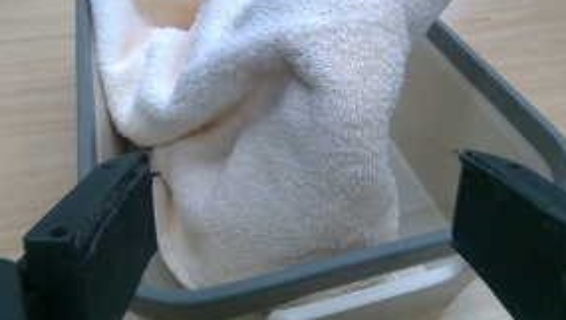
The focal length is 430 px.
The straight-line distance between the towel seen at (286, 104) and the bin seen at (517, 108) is 117 millimetres.
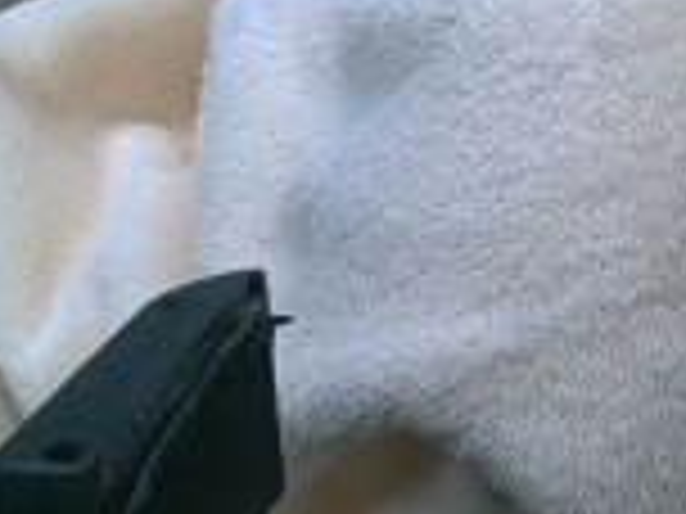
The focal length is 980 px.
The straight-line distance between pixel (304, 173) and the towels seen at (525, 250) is 54 millimetres.
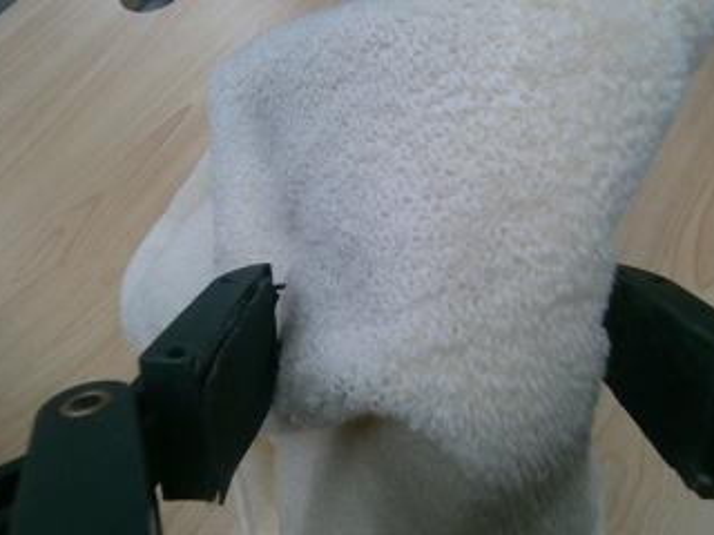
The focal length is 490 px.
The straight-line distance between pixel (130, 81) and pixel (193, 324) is 280 millimetres.
